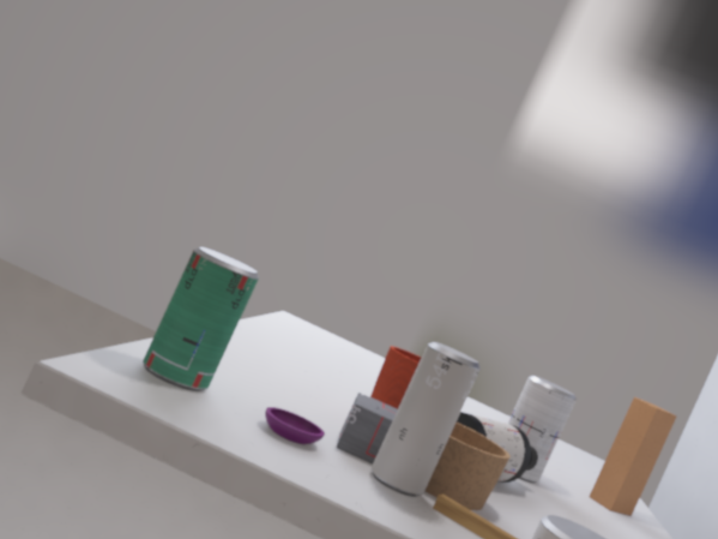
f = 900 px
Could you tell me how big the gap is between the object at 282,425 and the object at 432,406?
Approximately 52 mm
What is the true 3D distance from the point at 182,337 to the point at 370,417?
Approximately 192 mm
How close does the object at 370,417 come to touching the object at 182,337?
Approximately 133 mm
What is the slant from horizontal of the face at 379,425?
Approximately 90°
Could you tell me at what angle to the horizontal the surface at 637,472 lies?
Approximately 90°
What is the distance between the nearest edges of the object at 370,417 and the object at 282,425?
Approximately 25 mm
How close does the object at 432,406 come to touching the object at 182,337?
Approximately 171 mm
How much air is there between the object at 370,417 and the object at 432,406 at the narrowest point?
Approximately 11 mm
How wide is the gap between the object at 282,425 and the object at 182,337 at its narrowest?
Approximately 60 mm
